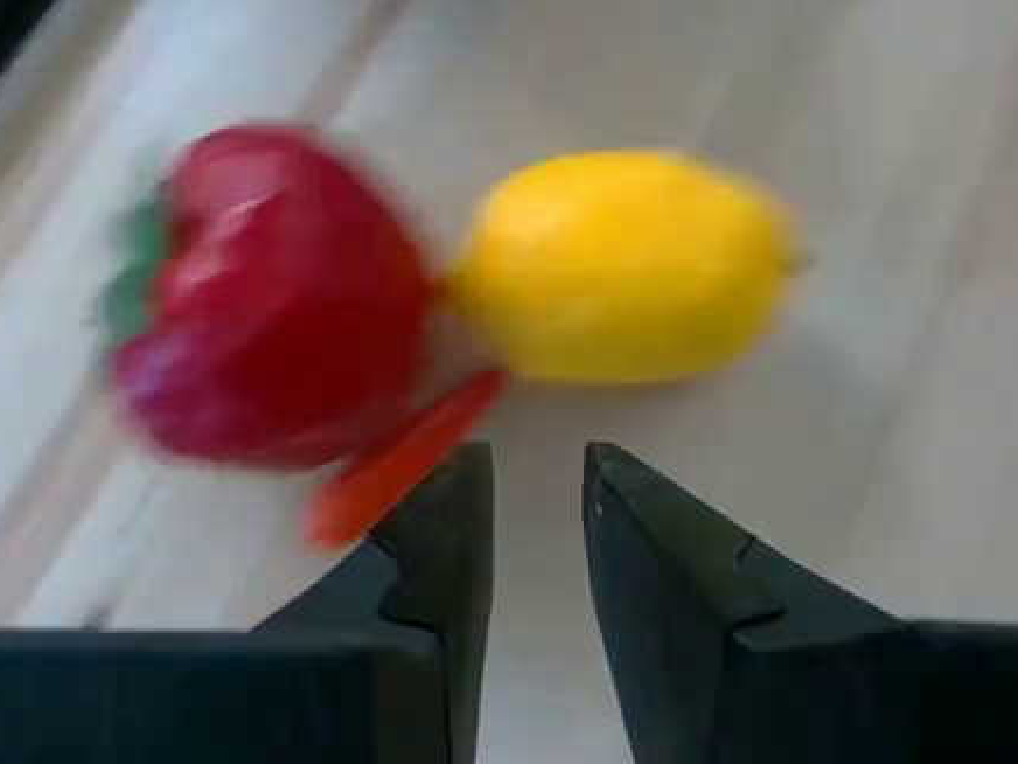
The width of the red tomato is 0.050 m.
Measured across, the lemon comes to 0.045 m.
End to end, the lemon spans about 0.068 m.
Measured from the camera, the lemon is 0.137 m away.
The distance between the lens and the red tomato is 0.124 m.
